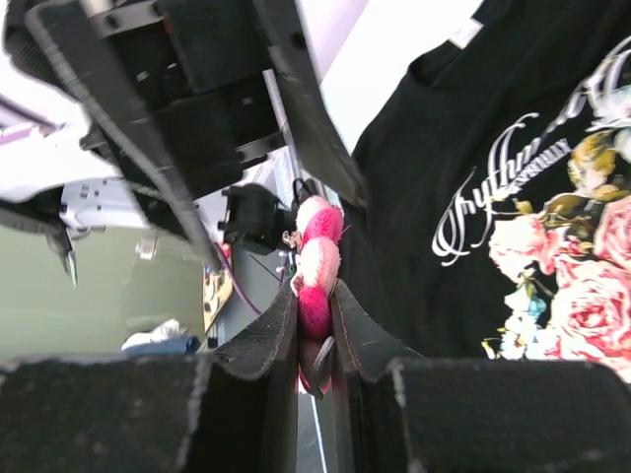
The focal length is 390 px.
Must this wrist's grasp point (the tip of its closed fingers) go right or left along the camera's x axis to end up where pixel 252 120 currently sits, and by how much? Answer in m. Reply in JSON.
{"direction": "left", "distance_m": 0.036}

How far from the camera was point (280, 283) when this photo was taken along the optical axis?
2.214 feet

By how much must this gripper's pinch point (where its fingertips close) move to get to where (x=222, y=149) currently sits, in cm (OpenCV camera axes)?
(-5.2, -6.6, 6.0)

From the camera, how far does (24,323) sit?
1.558 meters

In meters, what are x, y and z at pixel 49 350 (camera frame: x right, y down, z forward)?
(-1.160, 0.478, 1.636)

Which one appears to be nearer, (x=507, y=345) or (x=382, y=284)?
(x=507, y=345)

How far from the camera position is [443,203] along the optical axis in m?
0.376

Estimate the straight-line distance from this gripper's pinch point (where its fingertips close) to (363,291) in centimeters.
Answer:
32.2

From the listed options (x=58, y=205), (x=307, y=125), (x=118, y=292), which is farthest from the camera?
(x=118, y=292)

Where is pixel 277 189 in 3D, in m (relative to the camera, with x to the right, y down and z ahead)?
(-0.085, -0.099, 0.772)

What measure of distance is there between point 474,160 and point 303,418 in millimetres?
407

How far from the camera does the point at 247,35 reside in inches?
7.39

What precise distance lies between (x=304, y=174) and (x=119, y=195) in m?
0.312

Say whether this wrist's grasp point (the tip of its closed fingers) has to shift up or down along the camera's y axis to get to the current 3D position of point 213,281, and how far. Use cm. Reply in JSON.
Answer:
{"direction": "down", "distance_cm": 9.3}

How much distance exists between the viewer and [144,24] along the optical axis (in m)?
0.170

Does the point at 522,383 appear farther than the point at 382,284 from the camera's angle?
No

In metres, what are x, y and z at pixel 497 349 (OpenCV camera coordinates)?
(0.143, 0.089, 0.308)

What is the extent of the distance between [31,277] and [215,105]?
5.783ft

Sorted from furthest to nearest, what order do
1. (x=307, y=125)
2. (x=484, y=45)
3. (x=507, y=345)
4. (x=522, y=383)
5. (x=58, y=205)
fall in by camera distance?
(x=58, y=205) > (x=484, y=45) > (x=507, y=345) > (x=307, y=125) > (x=522, y=383)

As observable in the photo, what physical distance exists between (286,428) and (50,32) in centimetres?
16.5

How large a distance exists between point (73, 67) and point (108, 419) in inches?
6.46

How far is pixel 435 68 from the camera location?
16.73 inches

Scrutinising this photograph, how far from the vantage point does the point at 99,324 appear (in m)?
1.752

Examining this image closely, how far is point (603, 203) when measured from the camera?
260 millimetres

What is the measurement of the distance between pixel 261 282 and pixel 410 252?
1.364 ft

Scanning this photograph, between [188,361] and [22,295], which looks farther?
[22,295]

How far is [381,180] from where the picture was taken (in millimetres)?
473
